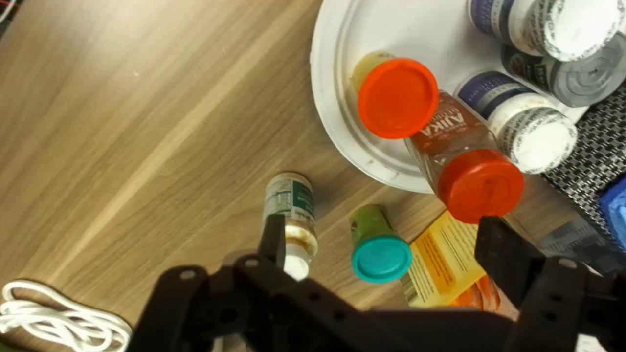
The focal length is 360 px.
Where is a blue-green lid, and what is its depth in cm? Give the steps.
Pixel: (381, 255)
Opposite edges: (352, 263), (411, 254)
Size in pixels = √((411 - 352)² + (263 - 254)²) = 60 px
Physical size ≈ 5.0 cm
Distance = focal length · physical size / size in pixels = 360 · 5.0 / 60 = 30.0 cm
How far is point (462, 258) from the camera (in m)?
0.300
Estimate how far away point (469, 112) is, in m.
0.237
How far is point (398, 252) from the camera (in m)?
0.298
